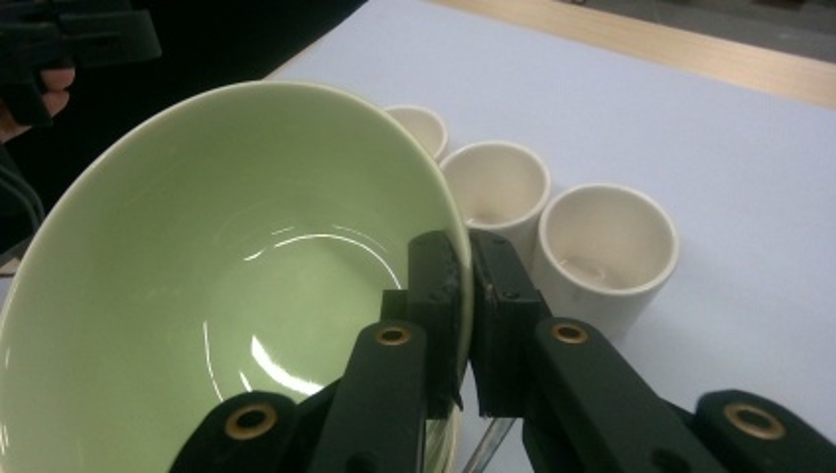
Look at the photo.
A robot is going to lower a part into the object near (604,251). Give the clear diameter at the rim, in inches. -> 2.2
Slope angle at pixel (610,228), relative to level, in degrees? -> 81
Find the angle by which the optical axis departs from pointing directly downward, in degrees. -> 36
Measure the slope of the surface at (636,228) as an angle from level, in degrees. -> 77
